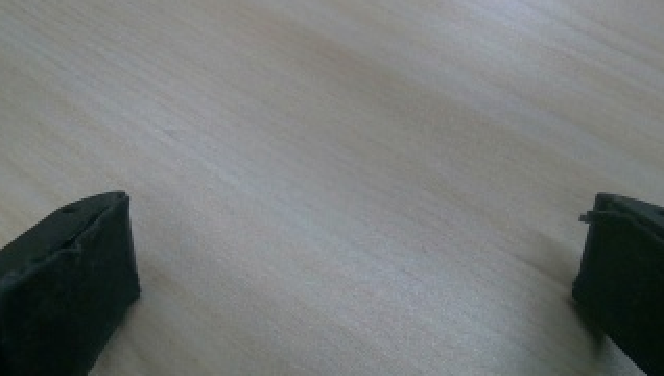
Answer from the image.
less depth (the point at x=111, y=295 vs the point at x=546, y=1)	The point at x=111, y=295.
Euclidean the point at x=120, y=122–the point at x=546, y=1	5.0 inches.
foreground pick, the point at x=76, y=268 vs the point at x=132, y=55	The point at x=76, y=268.
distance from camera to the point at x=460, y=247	4.1 inches.
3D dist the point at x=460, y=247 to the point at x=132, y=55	3.9 inches.
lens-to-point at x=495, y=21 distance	5.2 inches.
